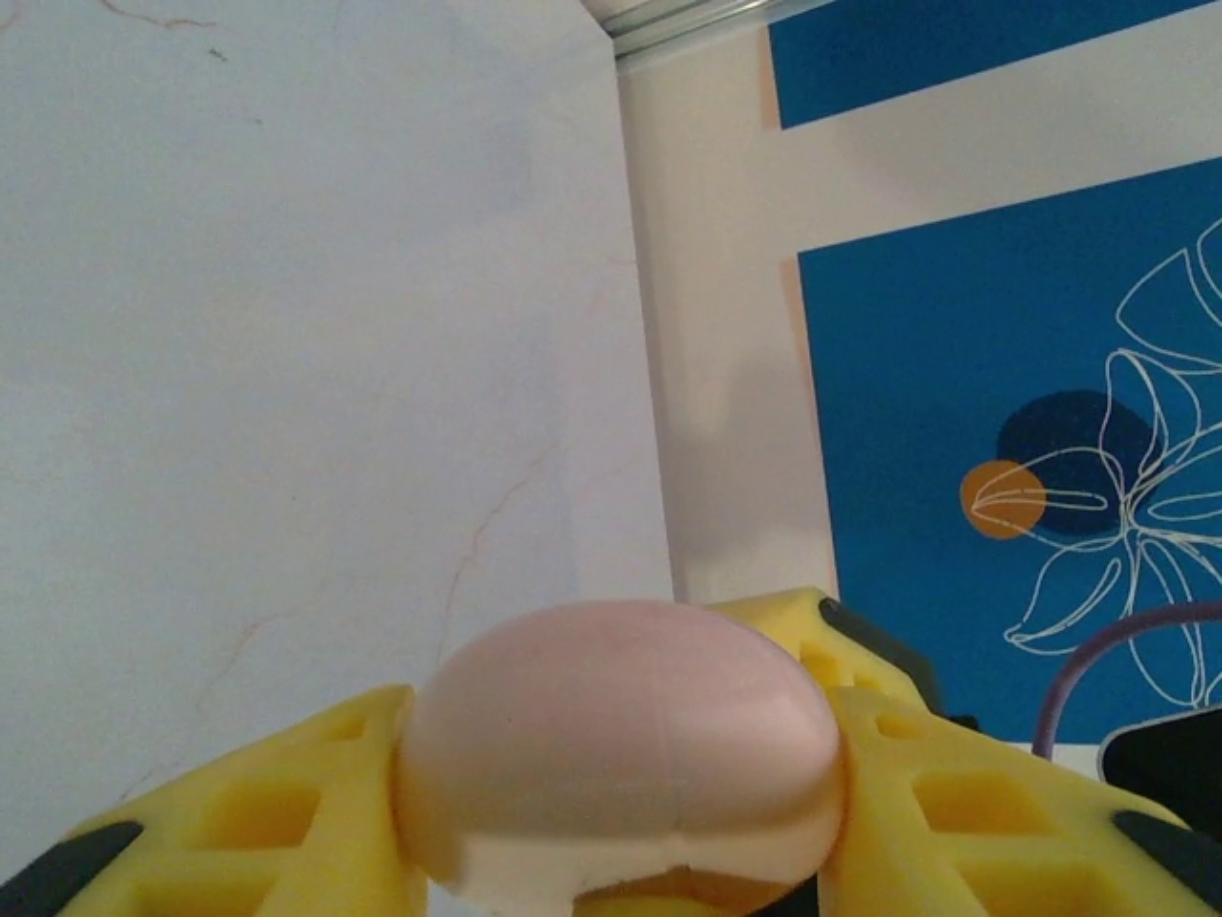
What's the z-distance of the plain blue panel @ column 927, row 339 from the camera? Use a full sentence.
The plain blue panel @ column 927, row 339 is at a depth of 61.4 cm.
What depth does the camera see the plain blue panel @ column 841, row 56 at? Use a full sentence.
The depth of the plain blue panel @ column 841, row 56 is 64.3 cm.
